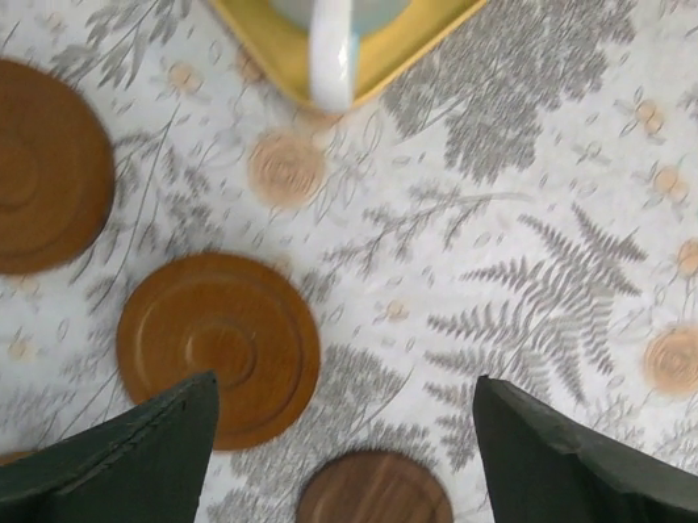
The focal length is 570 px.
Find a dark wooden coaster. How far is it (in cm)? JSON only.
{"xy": [375, 518], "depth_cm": 32.1}
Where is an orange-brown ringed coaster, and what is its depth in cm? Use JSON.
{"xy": [216, 316], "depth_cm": 29.8}
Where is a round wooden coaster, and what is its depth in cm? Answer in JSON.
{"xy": [3, 143], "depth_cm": 28.7}
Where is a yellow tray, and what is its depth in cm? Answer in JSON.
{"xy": [274, 42], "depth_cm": 28.1}
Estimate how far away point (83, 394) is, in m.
0.316
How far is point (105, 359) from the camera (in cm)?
31.2
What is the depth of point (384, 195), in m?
0.296
